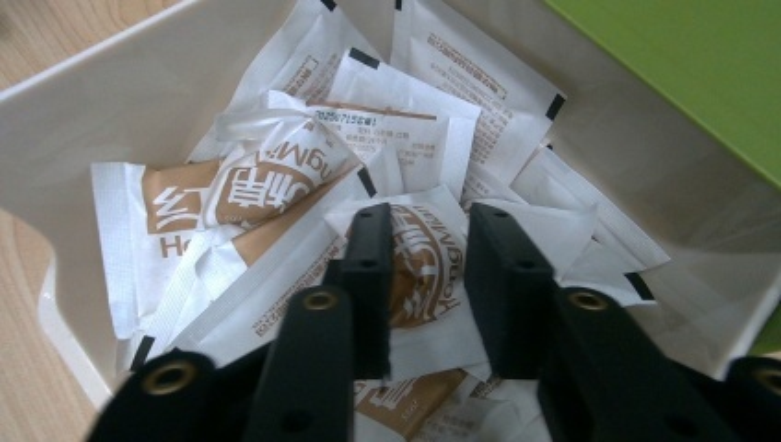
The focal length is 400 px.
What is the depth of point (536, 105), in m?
0.122
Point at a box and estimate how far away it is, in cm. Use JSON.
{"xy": [122, 105], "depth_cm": 10.2}
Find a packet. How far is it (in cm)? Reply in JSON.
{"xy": [446, 52], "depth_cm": 13.6}
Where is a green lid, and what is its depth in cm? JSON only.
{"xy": [699, 46], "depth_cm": 8.5}
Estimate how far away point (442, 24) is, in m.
0.132
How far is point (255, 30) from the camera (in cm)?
11.1
